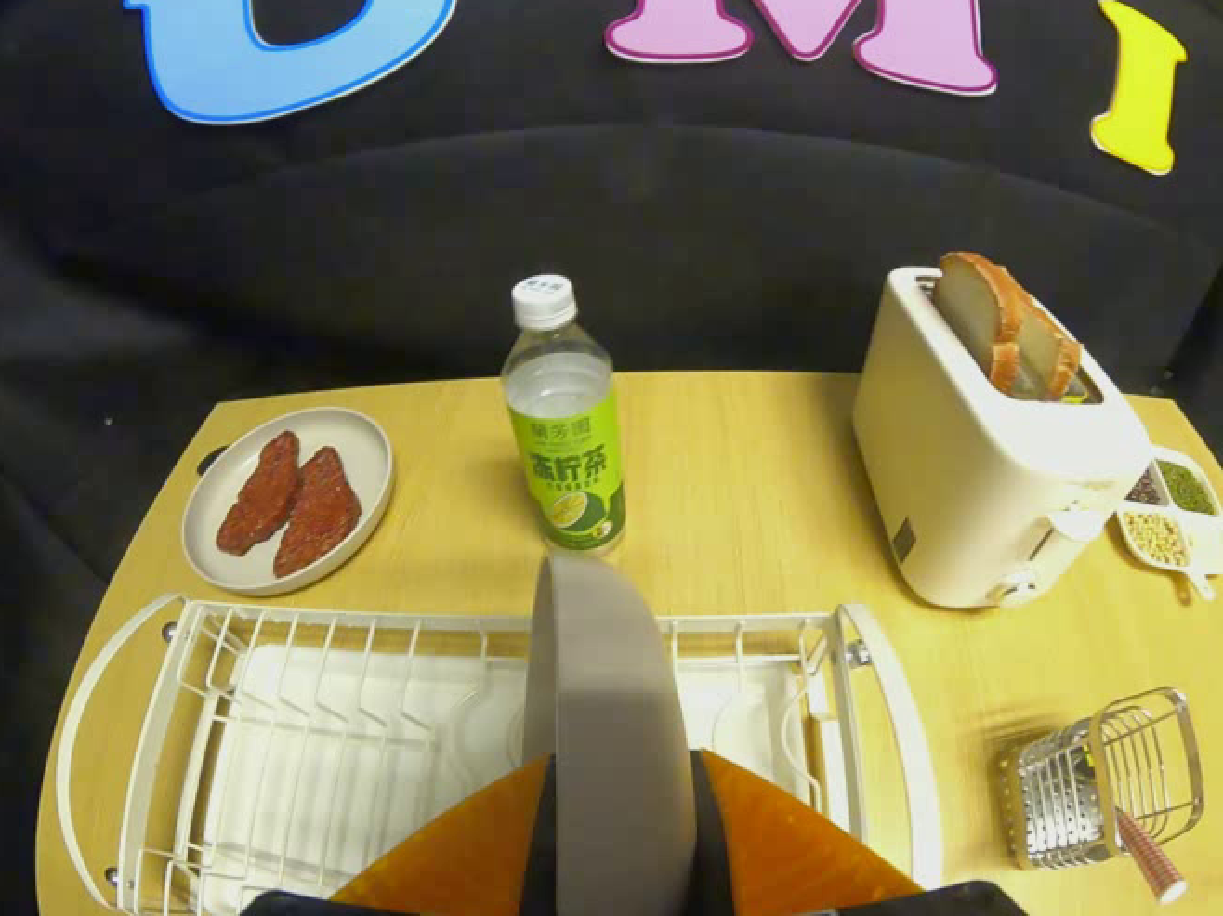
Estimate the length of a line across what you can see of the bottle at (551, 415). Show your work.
True size ≈ 5.3 cm
Edge pixels: (511, 420), (615, 409)
Apparent size = √((615 − 511)² + (420 − 409)²) = 105 px
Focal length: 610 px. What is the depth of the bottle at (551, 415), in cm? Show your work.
Depth = focal length × true size ÷ apparent size = 610 × 5.3 ÷ 105 = 30.8 cm
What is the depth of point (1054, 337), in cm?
26.6
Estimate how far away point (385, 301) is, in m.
0.497
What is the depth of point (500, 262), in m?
0.478
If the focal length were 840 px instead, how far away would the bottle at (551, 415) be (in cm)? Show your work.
Depth = focal length × true size ÷ apparent size = 840 × 5.3 ÷ 105 = 42.4 cm
